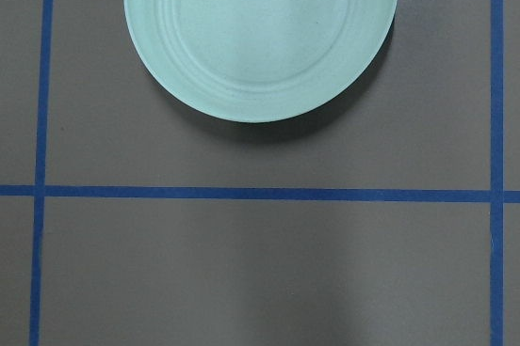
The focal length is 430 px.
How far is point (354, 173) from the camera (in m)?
0.373
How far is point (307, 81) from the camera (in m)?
0.368
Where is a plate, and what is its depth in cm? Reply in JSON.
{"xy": [254, 35], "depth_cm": 38.0}
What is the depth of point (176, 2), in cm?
38.5
